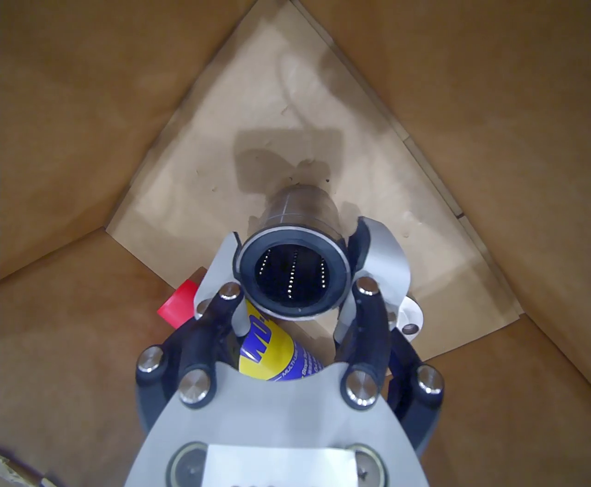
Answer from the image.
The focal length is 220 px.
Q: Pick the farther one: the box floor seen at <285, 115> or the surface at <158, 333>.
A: The surface at <158, 333>
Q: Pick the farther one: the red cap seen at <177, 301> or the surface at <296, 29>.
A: The red cap seen at <177, 301>
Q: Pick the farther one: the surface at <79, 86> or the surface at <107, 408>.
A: The surface at <107, 408>
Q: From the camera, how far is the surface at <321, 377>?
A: 6.1 centimeters
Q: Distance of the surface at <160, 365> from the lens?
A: 7.2 centimeters
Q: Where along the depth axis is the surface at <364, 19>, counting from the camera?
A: 6.9 centimeters
